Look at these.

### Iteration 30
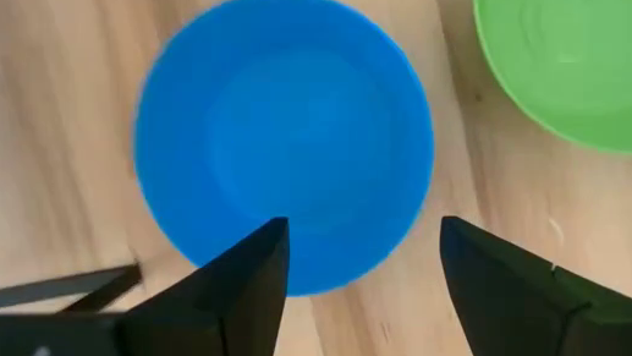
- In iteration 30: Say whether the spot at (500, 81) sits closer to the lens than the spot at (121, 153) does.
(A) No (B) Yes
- (B)
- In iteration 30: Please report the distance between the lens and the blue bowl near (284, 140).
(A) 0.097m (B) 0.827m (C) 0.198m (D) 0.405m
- (C)

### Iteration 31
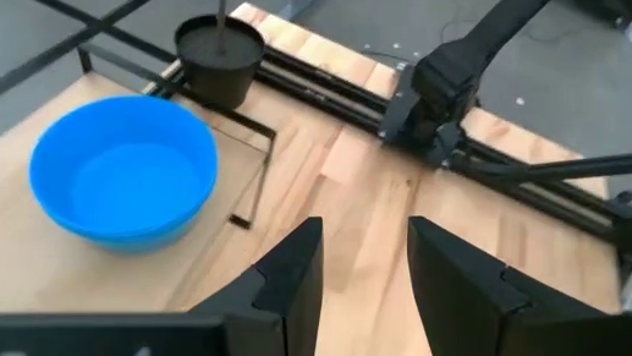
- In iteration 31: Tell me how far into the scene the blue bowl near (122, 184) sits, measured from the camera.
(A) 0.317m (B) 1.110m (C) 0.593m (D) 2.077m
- (A)

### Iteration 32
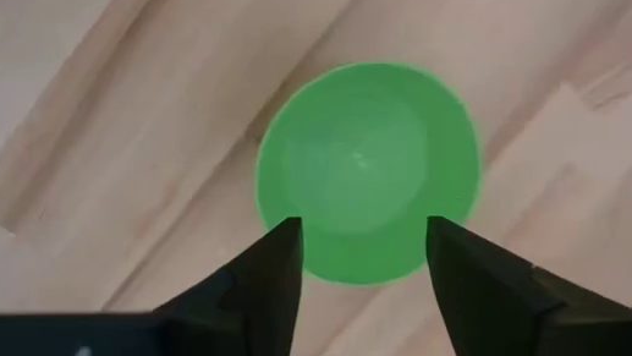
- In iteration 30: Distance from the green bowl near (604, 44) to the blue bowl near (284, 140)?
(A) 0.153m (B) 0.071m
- (A)
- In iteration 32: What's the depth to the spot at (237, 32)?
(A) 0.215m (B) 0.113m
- (A)
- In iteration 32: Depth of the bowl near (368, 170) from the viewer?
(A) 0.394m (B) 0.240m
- (B)
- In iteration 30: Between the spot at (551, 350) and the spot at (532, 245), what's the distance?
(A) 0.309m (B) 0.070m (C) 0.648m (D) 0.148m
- (D)
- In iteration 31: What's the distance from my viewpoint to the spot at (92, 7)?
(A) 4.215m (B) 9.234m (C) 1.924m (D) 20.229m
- (C)
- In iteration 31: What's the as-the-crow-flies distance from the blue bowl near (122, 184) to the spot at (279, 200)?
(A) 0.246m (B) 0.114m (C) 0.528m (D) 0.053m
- (A)
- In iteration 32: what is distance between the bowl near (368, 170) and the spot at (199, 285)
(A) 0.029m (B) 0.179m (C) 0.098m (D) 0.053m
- (B)
